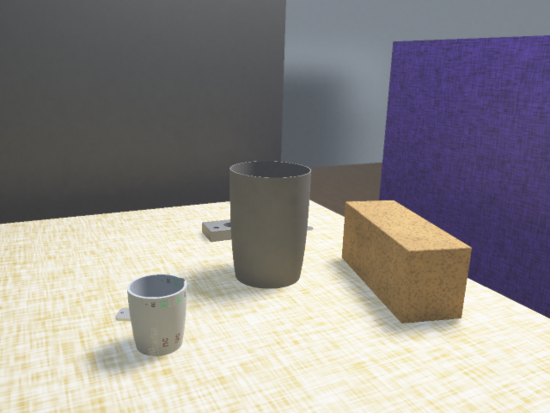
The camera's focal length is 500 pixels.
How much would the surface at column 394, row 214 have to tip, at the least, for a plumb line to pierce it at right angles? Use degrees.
0

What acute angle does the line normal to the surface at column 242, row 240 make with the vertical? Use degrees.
87

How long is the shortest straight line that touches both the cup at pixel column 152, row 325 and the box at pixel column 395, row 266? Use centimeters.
25

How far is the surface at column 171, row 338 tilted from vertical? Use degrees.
7

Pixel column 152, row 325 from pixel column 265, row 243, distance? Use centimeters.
20

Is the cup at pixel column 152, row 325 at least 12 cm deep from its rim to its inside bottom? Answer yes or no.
No.

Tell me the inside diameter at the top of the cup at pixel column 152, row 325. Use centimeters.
6

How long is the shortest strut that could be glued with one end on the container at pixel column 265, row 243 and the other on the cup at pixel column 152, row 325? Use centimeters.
14

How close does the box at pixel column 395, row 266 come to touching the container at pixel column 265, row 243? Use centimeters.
7

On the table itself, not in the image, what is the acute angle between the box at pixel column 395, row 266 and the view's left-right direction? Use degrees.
78

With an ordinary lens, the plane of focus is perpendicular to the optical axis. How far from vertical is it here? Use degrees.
16

